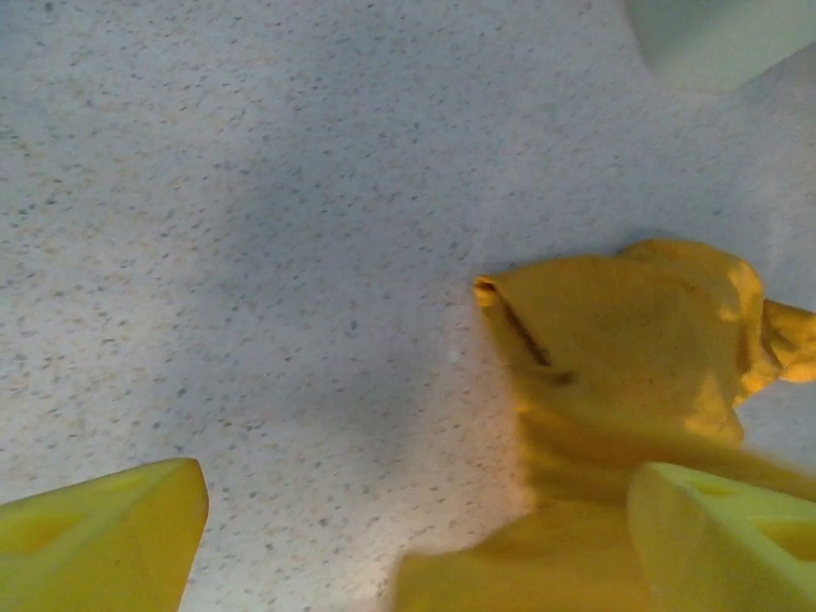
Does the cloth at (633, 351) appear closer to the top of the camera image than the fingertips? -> Yes
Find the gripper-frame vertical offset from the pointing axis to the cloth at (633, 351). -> Down: 9.3 cm
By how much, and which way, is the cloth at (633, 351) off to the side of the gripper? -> Right: 13.5 cm
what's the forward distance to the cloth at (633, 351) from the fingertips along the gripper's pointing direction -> ~19.7 cm
